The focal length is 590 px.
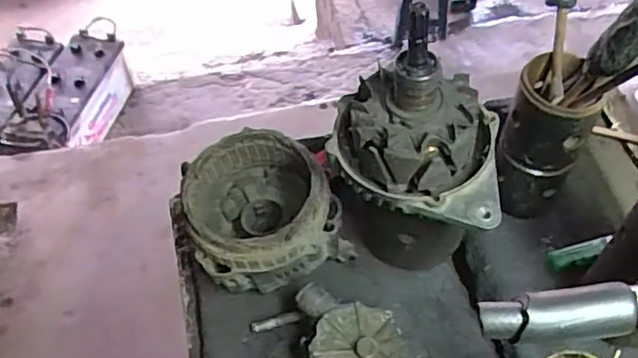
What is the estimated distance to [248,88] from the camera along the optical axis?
7.869 ft

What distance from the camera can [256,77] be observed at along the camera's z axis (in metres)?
2.40

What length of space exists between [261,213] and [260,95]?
71.67 inches

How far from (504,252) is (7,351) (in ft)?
4.22

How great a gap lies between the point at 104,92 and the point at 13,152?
0.36 m

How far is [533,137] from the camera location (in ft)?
1.77

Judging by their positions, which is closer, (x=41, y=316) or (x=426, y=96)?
(x=426, y=96)

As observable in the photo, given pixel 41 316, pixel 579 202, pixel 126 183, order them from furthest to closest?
1. pixel 126 183
2. pixel 41 316
3. pixel 579 202

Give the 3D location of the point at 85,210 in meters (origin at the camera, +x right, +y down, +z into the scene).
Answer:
(-0.642, 0.089, 1.751)

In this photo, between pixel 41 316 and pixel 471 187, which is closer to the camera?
pixel 471 187

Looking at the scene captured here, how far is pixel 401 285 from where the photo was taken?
1.971 feet

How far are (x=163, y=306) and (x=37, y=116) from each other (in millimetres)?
852

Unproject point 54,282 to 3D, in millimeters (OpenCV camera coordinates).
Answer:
(-666, 266, 1609)

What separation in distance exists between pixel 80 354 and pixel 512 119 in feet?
4.19

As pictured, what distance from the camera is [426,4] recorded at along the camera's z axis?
2.39 m

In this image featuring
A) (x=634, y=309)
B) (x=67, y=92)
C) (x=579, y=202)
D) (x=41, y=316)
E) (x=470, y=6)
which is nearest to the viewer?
(x=634, y=309)

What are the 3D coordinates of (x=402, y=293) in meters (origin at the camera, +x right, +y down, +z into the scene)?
(0.087, 0.117, 0.594)

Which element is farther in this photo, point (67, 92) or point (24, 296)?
point (67, 92)

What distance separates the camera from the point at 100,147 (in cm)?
190.8

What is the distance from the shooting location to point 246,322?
59.5 centimetres

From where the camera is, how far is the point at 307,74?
243.7cm

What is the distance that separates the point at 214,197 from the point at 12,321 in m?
1.15

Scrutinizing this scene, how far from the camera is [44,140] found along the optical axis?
1.97 metres
